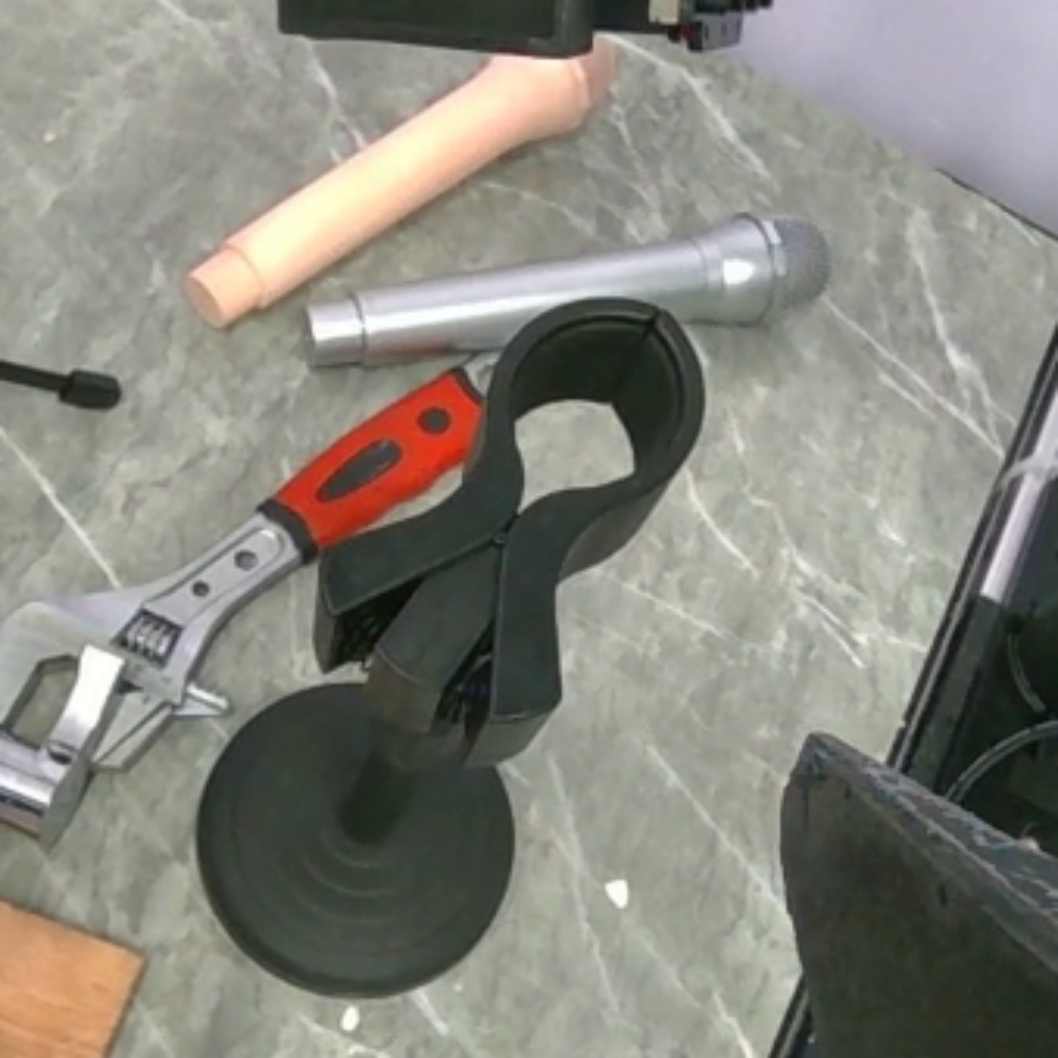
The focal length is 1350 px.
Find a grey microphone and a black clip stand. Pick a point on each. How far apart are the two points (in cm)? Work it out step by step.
Grey microphone: at (722, 276), depth ≈ 58.2 cm
Black clip stand: at (357, 828), depth ≈ 45.2 cm
Gap across the image ≈ 26.3 cm
Depth gap = 58.2 − 45.2 = 13.0 cm
Distance = √(gap across the image² + depth gap²) = √(26.3² + 13.0²) = 29.3 cm
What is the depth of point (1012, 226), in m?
0.68
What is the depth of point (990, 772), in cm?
52.1
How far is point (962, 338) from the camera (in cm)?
63.9
